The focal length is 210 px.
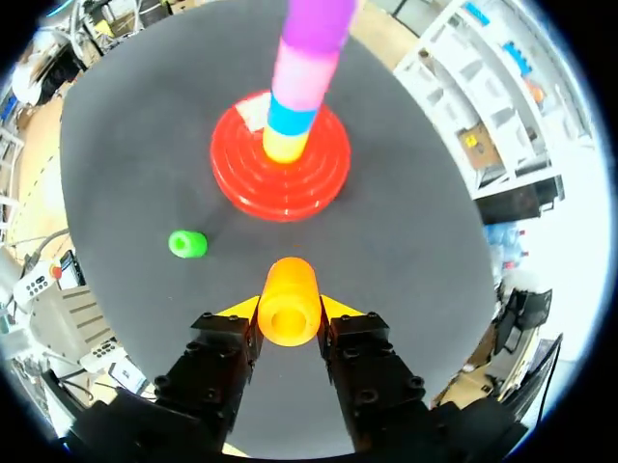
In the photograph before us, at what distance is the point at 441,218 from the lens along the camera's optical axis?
28.3 cm

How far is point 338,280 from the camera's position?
9.54 inches

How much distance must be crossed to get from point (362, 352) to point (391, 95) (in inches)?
15.54

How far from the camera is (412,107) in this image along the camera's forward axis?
0.980 feet

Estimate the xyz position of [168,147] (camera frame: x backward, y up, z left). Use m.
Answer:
(-0.219, 0.105, 0.172)

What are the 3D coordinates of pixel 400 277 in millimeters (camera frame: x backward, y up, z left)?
(-258, -74, -146)

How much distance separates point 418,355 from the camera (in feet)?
0.821

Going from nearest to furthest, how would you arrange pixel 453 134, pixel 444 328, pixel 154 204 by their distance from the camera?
pixel 154 204 < pixel 444 328 < pixel 453 134

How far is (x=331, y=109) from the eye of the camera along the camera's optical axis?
264 mm

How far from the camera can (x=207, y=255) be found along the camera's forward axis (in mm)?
218

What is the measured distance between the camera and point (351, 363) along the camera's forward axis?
62 mm

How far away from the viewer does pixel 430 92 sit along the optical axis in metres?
0.982

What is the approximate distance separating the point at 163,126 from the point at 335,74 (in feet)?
0.935

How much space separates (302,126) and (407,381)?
0.600 feet

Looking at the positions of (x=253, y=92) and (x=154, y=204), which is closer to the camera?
(x=154, y=204)

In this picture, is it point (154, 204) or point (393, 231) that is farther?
point (393, 231)

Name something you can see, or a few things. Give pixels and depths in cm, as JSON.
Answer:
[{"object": "orange cylinder", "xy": [289, 301], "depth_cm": 8.7}, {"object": "green cylinder", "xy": [187, 244], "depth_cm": 16.7}]

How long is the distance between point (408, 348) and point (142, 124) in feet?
1.777
